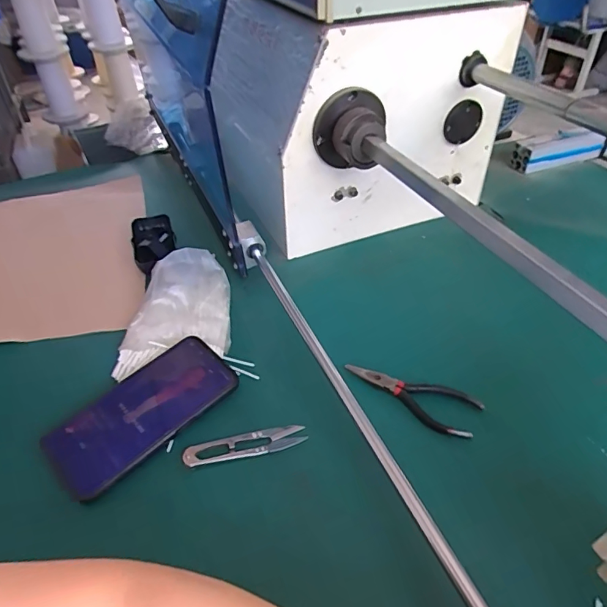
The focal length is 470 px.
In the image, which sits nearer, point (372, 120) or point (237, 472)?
point (237, 472)

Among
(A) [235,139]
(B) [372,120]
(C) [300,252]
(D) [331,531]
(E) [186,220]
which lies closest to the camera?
(D) [331,531]

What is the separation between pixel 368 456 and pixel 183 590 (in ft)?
0.677

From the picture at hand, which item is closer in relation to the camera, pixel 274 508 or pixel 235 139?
pixel 274 508

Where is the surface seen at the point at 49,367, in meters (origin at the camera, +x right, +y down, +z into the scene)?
(-0.279, 0.070, 0.516)

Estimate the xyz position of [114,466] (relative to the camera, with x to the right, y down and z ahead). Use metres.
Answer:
(-0.158, 0.136, 0.391)

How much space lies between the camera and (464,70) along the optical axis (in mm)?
553

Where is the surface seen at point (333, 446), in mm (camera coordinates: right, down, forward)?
(26, 125, 408)

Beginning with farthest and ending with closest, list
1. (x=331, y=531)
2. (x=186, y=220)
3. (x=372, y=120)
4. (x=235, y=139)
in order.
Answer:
(x=235, y=139) → (x=186, y=220) → (x=372, y=120) → (x=331, y=531)

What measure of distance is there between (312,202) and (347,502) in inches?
13.95

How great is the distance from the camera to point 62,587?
22.0 centimetres

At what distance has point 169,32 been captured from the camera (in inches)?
98.31

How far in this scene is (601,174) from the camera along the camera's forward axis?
2.590 ft

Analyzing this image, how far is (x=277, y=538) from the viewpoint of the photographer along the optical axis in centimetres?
37.0

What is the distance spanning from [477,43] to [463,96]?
0.059m

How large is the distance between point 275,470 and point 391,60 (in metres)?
0.445

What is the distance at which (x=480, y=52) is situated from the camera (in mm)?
556

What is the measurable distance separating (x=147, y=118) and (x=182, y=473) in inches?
90.79

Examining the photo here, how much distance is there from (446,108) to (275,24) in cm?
23.2

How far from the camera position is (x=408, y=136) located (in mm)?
588

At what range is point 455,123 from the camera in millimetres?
599

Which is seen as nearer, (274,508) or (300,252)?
(274,508)

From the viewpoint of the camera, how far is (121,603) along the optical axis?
0.217 meters
